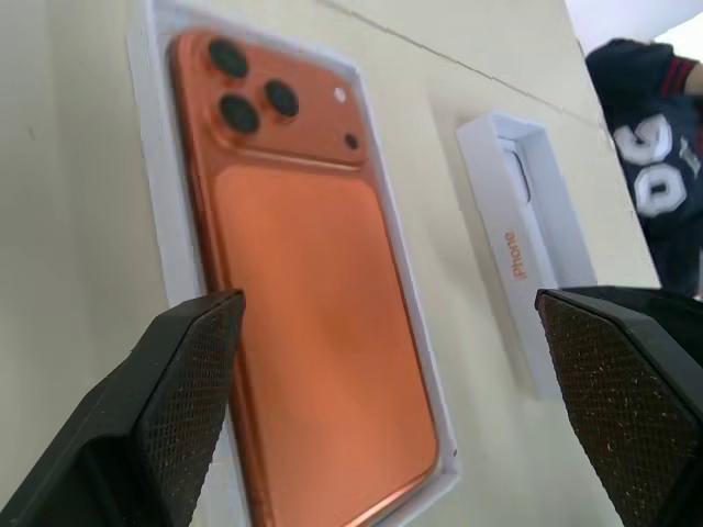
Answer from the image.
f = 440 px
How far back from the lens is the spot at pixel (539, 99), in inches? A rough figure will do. 17
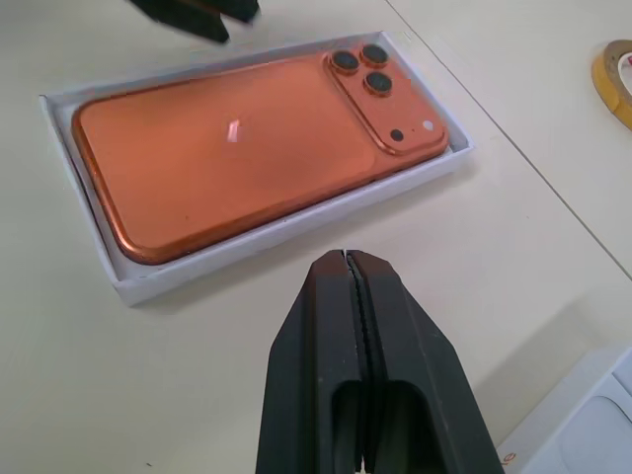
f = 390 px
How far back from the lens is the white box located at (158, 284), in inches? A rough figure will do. 6
